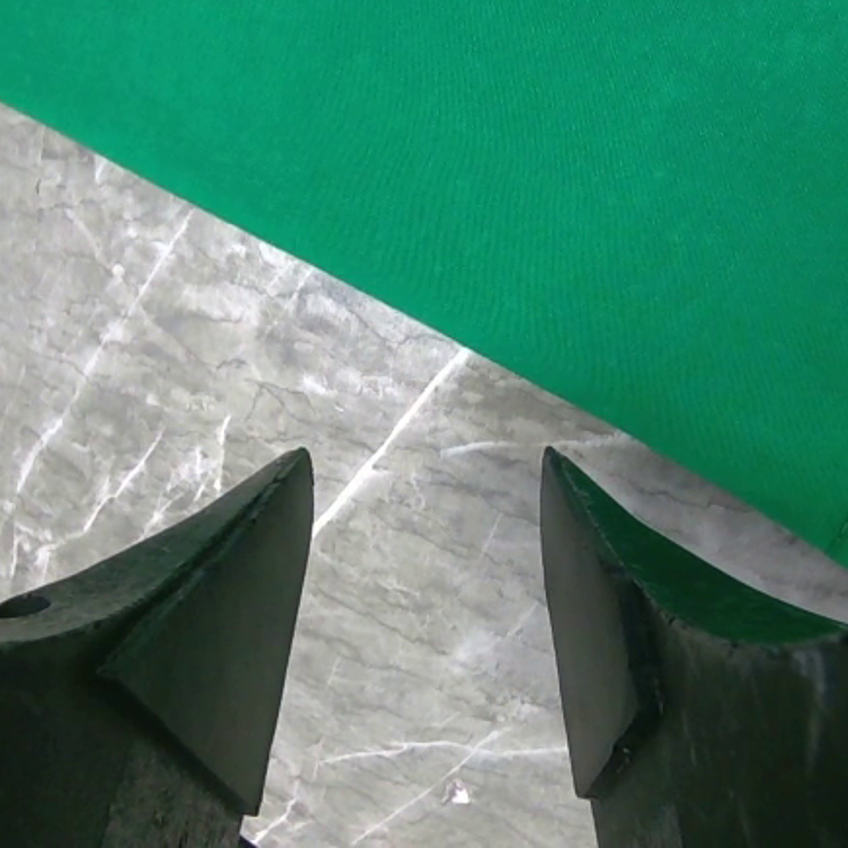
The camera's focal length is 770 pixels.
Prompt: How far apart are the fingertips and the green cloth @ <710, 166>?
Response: About 3.1 inches straight-line.

